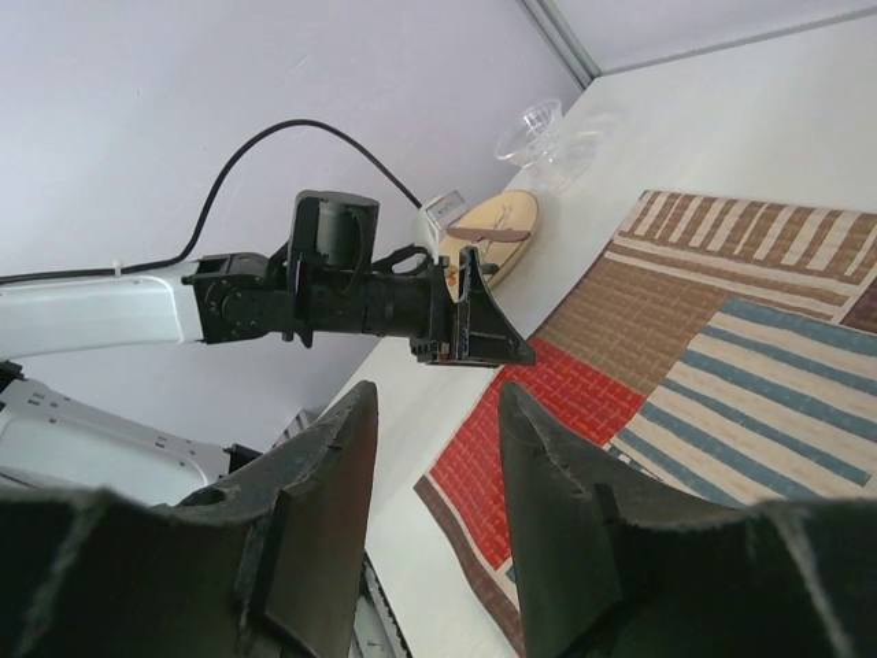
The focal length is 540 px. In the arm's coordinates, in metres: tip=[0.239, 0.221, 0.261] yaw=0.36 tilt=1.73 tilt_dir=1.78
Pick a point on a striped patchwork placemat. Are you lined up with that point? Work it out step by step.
Striped patchwork placemat: pixel (710, 350)
Going straight down, the gripper lands at: (786, 643)
Offset right in the image ~ 0.040 m (measured parallel to the ground, though from here the point appears left of the landing spot)
Offset up in the image ~ 0.192 m
Image right, in the arm's axes = (cos(yaw), sin(yaw)) = (cos(0.36), sin(0.36)) = (0.936, 0.352)
Image up, in the arm's axes = (-sin(yaw), cos(yaw)) = (-0.352, 0.936)
Move = offset right * image right + offset up * image up = 0.040 * (0.936, 0.352) + 0.192 * (-0.352, 0.936) = (-0.030, 0.194) m
New position = tip + move = (0.239, 0.221) + (-0.030, 0.194) = (0.209, 0.415) m
Distance to move = sqrt((-0.030)**2 + 0.194**2) = 0.196 m
Lined up (within 0.02 m)? 0.196 >= 0.02, so no
